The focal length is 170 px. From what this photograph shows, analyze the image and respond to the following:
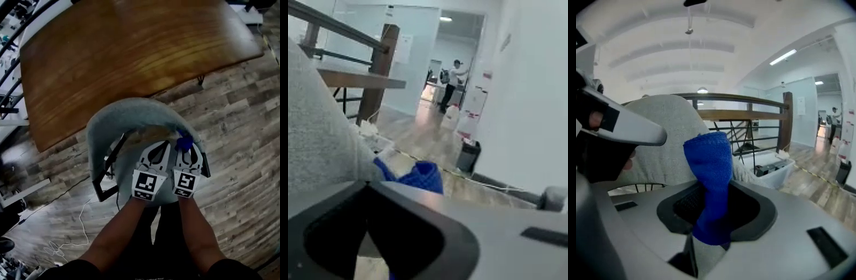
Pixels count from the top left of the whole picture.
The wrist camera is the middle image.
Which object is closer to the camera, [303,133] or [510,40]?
[303,133]

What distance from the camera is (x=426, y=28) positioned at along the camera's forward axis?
3244 mm

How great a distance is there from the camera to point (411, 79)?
11.740ft

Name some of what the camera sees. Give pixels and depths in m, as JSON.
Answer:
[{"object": "blue cloth", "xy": [423, 177], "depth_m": 0.147}]

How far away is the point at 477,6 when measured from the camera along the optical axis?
9.355 feet

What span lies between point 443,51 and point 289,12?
5.730 meters

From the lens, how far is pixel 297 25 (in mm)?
2192

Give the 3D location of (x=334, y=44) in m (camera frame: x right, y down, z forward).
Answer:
(-2.322, -2.492, 3.581)

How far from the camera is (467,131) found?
8.398ft

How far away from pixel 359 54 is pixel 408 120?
2.034m

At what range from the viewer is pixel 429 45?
3.336m

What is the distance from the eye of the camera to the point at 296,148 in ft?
0.389

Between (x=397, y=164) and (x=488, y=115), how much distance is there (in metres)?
1.279

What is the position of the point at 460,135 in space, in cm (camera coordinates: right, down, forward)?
(46.2, -6.8, 260.3)

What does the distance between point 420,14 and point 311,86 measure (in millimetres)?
4014

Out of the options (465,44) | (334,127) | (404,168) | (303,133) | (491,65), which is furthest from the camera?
(465,44)

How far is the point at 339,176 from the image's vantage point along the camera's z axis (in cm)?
15.2

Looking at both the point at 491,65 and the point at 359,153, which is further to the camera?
the point at 491,65
